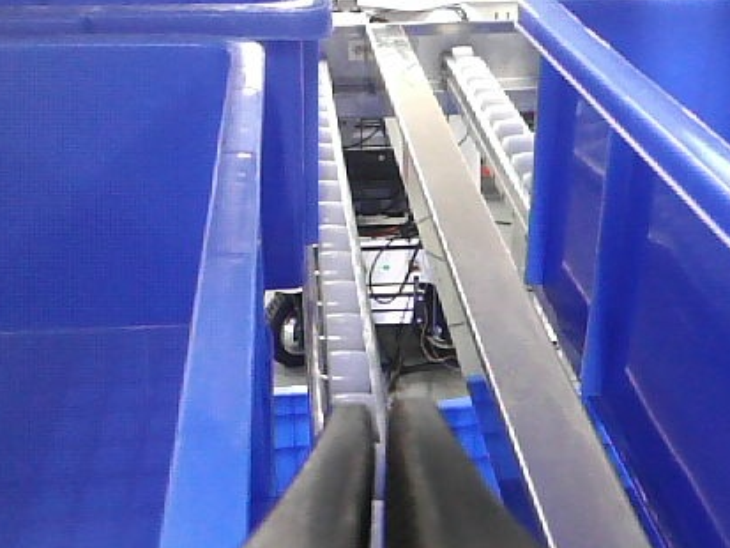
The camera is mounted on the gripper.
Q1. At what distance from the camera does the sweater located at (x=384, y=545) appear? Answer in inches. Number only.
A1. No sweater in this image.

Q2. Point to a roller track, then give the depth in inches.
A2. (x=343, y=297), 21.0 in

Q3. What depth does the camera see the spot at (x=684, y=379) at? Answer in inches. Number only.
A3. 13.1

